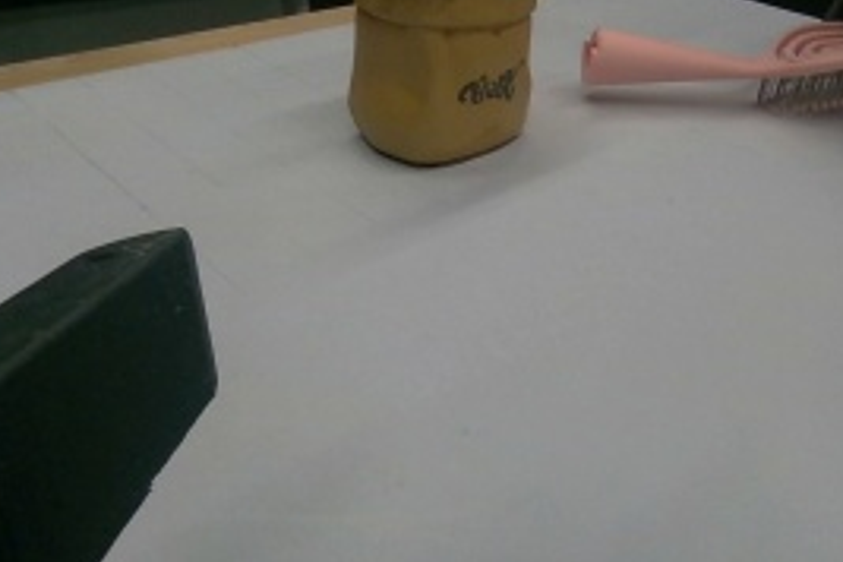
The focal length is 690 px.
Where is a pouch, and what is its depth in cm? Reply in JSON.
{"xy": [440, 61], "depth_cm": 27.8}
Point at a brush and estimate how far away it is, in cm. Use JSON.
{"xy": [778, 64], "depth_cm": 37.2}
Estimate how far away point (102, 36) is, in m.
1.543
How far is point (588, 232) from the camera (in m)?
0.271
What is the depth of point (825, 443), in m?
0.191
